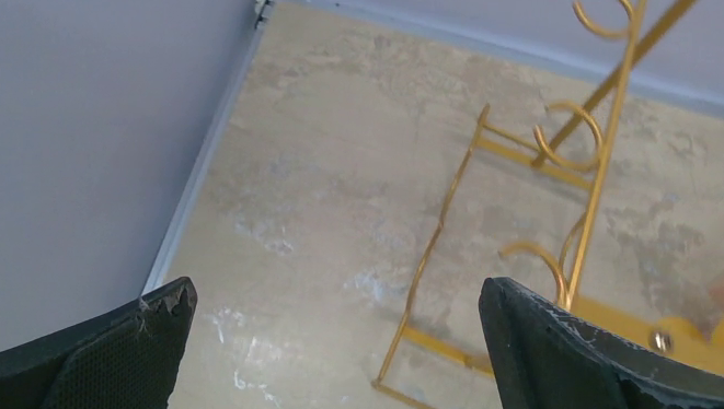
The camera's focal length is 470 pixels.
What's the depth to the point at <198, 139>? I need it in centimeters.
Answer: ~56.3 cm
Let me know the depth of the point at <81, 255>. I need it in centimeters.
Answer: ~40.2 cm
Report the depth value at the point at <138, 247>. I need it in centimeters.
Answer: ~49.3 cm
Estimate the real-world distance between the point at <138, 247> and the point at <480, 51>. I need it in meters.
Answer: ~0.489 m
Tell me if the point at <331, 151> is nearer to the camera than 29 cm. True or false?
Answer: false
